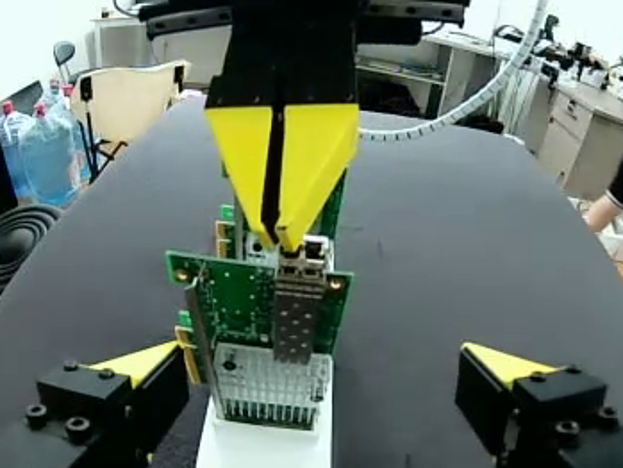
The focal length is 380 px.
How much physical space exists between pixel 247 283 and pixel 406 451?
0.17 meters

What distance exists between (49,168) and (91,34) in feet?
4.78

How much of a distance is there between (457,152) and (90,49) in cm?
278.8

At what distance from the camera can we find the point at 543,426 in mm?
59

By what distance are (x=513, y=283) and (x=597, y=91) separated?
2.45 metres

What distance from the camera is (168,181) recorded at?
43.0 cm

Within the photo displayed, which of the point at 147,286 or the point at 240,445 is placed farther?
the point at 147,286

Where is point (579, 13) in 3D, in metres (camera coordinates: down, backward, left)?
(-1.748, -2.059, -2.165)

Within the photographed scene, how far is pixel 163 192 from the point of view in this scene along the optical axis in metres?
0.41

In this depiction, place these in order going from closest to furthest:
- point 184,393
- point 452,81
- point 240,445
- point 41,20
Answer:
1. point 184,393
2. point 240,445
3. point 41,20
4. point 452,81

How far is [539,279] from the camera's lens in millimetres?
354

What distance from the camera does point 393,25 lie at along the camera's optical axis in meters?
0.14

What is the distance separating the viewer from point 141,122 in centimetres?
136.7

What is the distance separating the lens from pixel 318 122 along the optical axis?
0.10 meters

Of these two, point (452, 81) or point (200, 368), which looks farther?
point (452, 81)

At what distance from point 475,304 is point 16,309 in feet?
1.35

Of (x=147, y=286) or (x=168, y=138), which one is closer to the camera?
(x=147, y=286)

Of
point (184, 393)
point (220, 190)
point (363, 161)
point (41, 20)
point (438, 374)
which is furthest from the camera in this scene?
point (41, 20)

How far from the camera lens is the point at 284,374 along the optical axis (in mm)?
152

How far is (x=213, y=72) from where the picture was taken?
285.0 cm

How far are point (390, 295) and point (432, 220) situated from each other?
0.461 feet

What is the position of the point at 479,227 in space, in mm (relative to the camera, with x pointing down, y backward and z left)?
(-6, -420, -201)

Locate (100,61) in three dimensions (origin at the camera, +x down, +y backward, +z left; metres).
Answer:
(-1.269, -2.291, 1.603)
